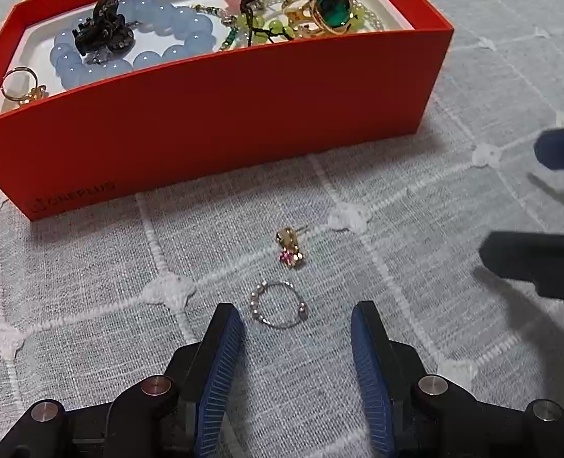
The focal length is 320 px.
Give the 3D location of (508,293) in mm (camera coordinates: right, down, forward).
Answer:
(82, 25, 119)

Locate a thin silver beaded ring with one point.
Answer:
[277, 305]

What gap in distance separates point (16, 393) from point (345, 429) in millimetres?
114

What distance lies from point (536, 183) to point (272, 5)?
0.464 ft

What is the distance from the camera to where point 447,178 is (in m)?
0.14

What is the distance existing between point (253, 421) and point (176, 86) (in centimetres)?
10.3

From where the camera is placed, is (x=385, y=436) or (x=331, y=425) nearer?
(x=385, y=436)

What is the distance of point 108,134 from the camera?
4.44 inches

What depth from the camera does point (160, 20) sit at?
0.14 m

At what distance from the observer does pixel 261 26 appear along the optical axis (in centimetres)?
13.1

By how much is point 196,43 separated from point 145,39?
27mm

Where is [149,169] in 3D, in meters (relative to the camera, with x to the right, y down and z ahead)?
(-0.050, -0.022, 0.134)

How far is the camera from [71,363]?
0.11 m

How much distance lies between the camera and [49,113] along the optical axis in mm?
97

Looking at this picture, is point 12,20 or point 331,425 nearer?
point 331,425

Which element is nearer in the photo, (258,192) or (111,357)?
(111,357)

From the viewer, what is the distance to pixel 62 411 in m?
0.07

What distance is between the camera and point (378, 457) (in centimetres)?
9.7
